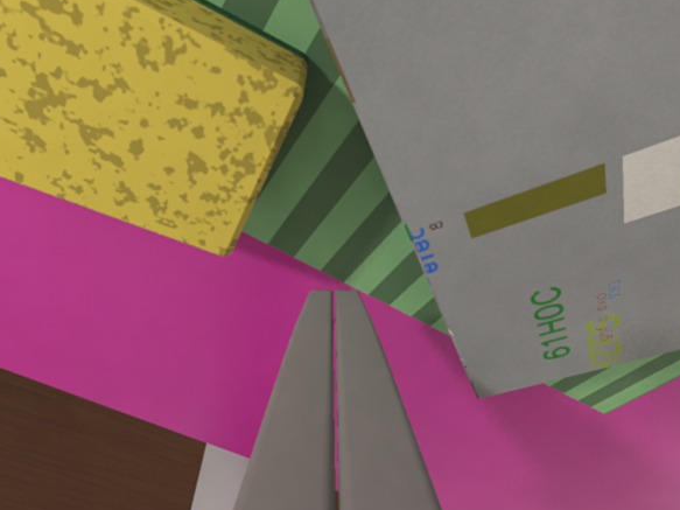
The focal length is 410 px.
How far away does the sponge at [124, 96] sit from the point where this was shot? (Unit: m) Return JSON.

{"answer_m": 0.097}

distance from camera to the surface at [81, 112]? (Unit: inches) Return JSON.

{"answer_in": 3.9}

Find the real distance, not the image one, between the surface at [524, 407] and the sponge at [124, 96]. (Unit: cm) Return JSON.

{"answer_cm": 25.5}

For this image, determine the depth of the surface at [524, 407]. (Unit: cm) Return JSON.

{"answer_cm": 24.8}

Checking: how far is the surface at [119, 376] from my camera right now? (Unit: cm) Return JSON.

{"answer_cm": 22.1}

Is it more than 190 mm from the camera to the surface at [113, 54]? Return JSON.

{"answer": false}

